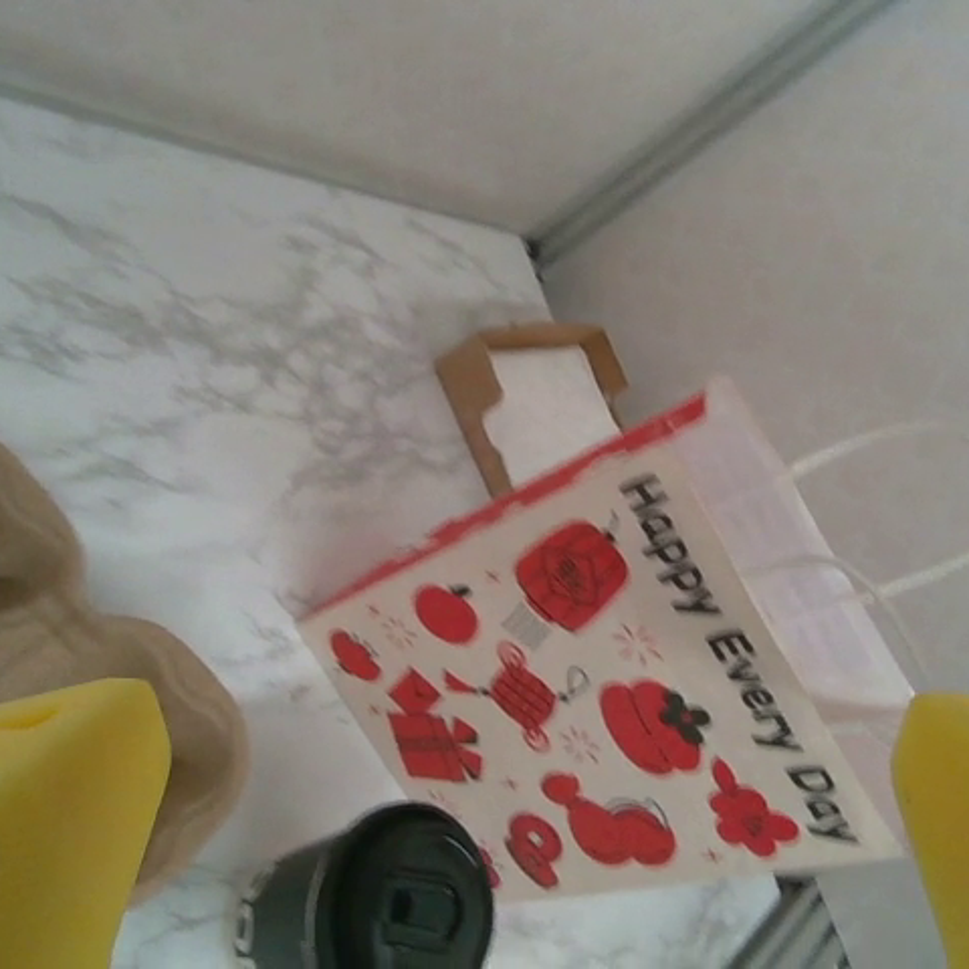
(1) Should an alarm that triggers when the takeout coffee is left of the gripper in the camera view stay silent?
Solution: no
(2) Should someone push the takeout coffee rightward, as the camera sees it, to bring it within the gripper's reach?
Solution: yes
